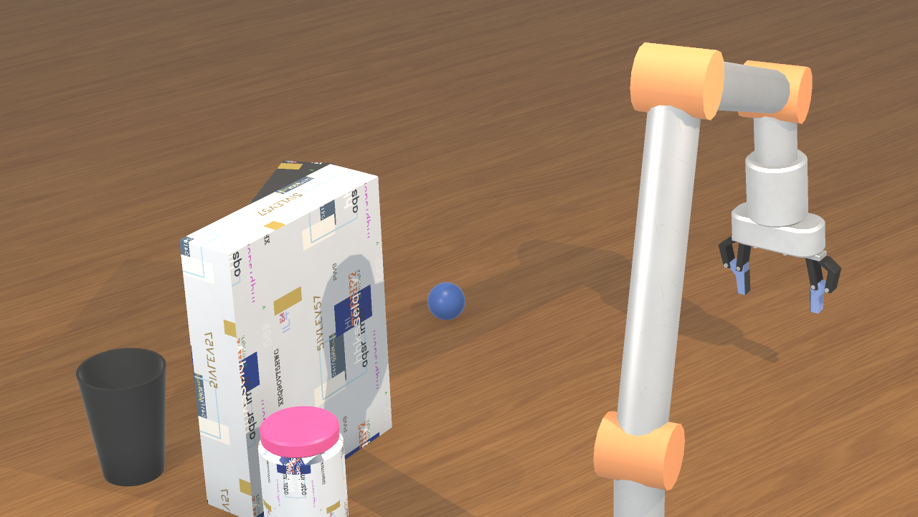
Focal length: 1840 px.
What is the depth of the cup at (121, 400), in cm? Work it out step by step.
Actual size ~ 13.3 cm
Edge pixels: (121, 348), (121, 485)
Size in the image = 485 - 348 = 137 px
Distance from the camera = focal length * actual size / size in the image = 1840 * 13.3 / 137 = 178.6 cm
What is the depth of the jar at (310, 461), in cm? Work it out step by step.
Actual size ~ 7.5 cm
Edge pixels: (260, 465), (344, 460)
Size in the image = sqrt((344 - 260)**2 + (465 - 460)**2) = 84 px
Distance from the camera = focal length * actual size / size in the image = 1840 * 7.5 / 84 = 164.3 cm
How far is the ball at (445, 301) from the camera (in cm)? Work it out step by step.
Actual size ~ 4.2 cm
Edge pixels: (427, 301), (465, 301)
Size in the image = 465 - 427 = 38 px
Distance from the camera = focal length * actual size / size in the image = 1840 * 4.2 / 38 = 203.4 cm
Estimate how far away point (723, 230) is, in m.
2.28
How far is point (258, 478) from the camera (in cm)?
170.3
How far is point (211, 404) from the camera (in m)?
1.69
